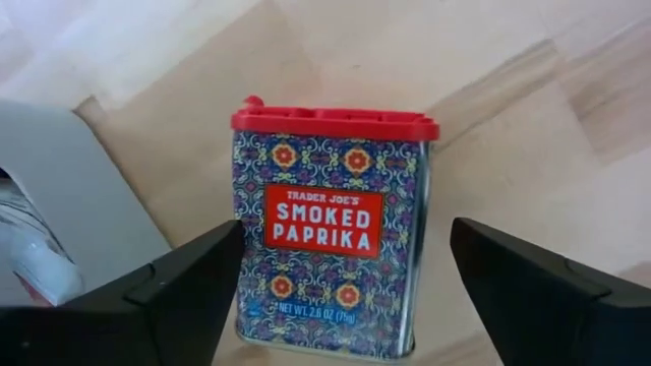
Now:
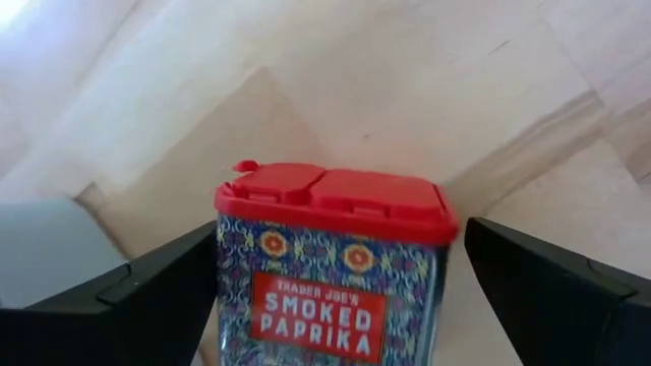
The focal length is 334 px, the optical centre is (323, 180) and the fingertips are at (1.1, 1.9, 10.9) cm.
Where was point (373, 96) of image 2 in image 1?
[365, 29]
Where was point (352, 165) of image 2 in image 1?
[342, 98]
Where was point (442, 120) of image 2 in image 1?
[423, 55]
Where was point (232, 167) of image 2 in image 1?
[243, 99]
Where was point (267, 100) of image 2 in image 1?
[269, 26]
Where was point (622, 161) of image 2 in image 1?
[569, 100]
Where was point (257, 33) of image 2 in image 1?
out of view
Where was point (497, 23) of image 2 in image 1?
out of view
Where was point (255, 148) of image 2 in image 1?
[254, 75]
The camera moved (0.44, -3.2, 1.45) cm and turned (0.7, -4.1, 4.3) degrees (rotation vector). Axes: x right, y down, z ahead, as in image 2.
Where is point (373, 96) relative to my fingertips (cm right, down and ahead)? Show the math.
Match in image 1: (365, 29)
Lens distortion: small
With the camera's turn undone = (365, 29) rotated by (-0.7, 4.1, -4.3) degrees = (378, 29)
Shift in y = 29 - 96 = -67 px
Pixels from centre = 29 - 180 = -151 px
Depth = (focal length · move down - pixels from centre · move ahead) / shift = (334 · (-3.2) - (-151) · 1.45) / (-67) = (-1068.8 - (-218.95)) / (-67) = -849.85 / (-67) = 12.7 cm
Right of the camera = (x - centre x) · depth / focal length = (373 - 323) · 12.7 / 334 = 1.9 cm
Down from the camera = (y - centre y) · depth / focal length = (96 - 180) · 12.7 / 334 = -3.2 cm
From the fingertips = (right, down, depth) - fingertips = (1.9, -3.2, 12.7) - (1.1, 1.9, 10.9) = (0.8, -5.1, 1.8) cm
If I closed now, would that point be between the fingertips? no
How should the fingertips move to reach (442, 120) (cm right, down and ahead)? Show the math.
Match in image 1: (423, 55)
Lens distortion: small
With the camera's turn undone = (423, 55) rotated by (-0.7, 4.1, -4.3) degrees = (439, 49)
Shift in y = 49 - 120 = -71 px
Pixels from centre = 49 - 180 = -131 px
Depth = (focal length · move down - pixels from centre · move ahead) / shift = (334 · (-3.2) - (-131) · 1.45) / (-71) = (-1068.8 - (-189.95)) / (-71) = -878.85 / (-71) = 12.4 cm
Right of the camera = (x - centre x) · depth / focal length = (442 - 323) · 12.4 / 334 = 4.4 cm
Down from the camera = (y - centre y) · depth / focal length = (120 - 180) · 12.4 / 334 = -2.2 cm
From the fingertips = (right, down, depth) - fingertips = (4.4, -2.2, 12.4) - (1.1, 1.9, 10.9) = (3.3, -4.1, 1.5) cm
If I closed now, would that point be between the fingertips? no
